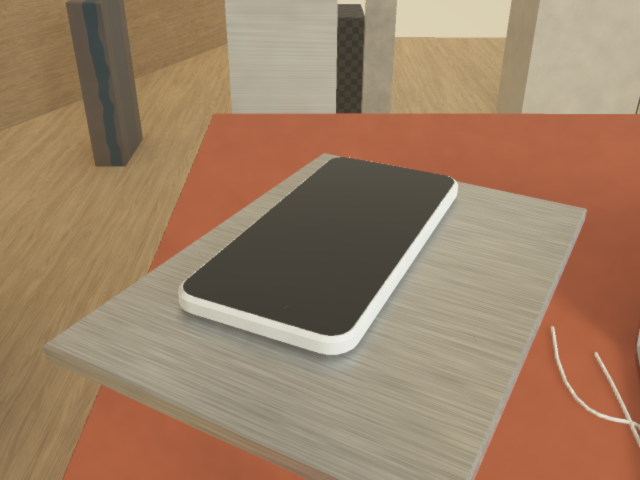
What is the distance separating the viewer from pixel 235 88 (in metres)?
1.742

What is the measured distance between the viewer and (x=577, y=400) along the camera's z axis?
1.747ft

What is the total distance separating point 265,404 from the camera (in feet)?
0.668

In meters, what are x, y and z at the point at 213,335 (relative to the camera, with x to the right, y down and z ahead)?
(-0.038, 0.034, 0.234)

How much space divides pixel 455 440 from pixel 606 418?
1.261 ft

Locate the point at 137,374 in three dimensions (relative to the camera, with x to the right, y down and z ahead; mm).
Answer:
(-61, 45, 216)

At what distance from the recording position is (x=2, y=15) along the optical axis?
2819 mm

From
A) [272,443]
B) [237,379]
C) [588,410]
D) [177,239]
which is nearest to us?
[272,443]

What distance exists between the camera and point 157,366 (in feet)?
0.719

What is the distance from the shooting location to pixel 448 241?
0.964 ft

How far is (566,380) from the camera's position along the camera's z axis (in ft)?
1.813

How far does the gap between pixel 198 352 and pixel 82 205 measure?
221.8cm

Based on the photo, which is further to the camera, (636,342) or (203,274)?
(636,342)

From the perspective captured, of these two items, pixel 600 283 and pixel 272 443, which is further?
pixel 600 283

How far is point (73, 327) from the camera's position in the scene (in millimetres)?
238

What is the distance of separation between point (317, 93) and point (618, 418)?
1.370 meters
